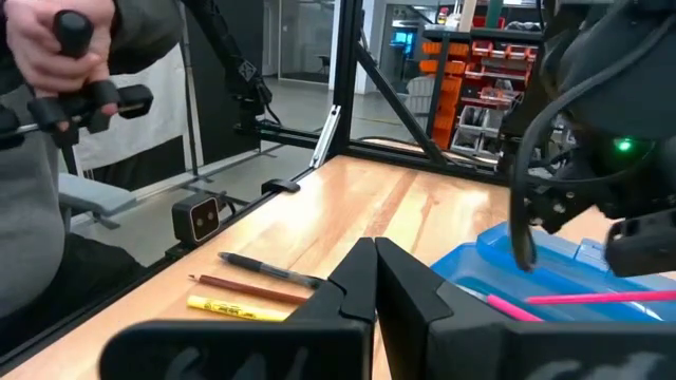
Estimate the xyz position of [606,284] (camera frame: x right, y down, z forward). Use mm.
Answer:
(264, 93, 334)

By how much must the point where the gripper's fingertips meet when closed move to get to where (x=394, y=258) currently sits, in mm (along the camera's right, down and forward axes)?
(4, -1, -21)

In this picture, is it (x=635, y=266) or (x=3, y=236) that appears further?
(x=3, y=236)

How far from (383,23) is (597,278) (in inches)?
199.25

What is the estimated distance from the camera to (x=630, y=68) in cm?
15.6

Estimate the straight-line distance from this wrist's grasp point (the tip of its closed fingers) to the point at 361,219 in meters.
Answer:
0.373

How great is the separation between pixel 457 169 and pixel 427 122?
1768 mm

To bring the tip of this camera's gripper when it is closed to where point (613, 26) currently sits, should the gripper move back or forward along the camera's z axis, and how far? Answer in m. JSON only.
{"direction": "forward", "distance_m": 0.048}

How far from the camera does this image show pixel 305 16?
4.457m

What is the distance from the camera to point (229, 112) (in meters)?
2.623

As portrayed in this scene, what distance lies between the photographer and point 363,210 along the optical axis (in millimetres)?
505

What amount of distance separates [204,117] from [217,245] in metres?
2.254

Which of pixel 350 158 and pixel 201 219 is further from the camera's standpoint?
pixel 350 158

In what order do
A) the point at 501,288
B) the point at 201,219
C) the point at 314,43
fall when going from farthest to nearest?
the point at 314,43
the point at 201,219
the point at 501,288

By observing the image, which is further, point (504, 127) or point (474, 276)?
point (504, 127)

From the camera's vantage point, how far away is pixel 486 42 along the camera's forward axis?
195.0 cm

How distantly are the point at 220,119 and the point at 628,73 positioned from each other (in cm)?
265.1

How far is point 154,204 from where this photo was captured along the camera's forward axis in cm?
203.9

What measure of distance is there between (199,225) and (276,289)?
0.391 feet

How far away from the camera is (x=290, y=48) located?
15.175 feet

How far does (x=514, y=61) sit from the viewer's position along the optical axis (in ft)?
6.165

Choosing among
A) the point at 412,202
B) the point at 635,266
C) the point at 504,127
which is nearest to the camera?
the point at 635,266

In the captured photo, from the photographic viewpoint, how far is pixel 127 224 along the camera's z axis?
71.71 inches

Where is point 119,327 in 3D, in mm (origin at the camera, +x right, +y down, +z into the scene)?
(-178, 111, 274)

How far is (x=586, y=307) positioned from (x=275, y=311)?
0.293 m

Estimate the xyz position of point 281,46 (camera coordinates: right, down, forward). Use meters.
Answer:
(-0.794, -1.968, 4.665)

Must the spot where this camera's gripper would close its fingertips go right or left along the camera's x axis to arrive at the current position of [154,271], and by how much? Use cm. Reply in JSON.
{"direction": "left", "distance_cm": 19.6}
